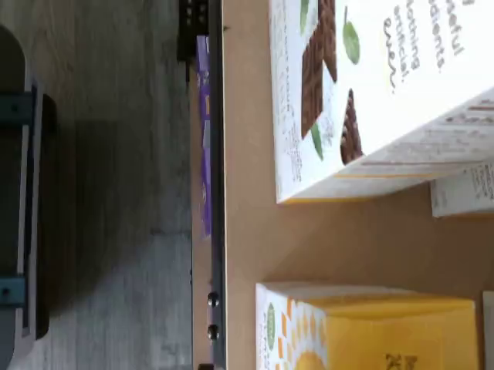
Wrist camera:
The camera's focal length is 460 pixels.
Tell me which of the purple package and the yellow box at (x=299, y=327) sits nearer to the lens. the yellow box
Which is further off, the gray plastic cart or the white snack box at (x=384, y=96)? the gray plastic cart
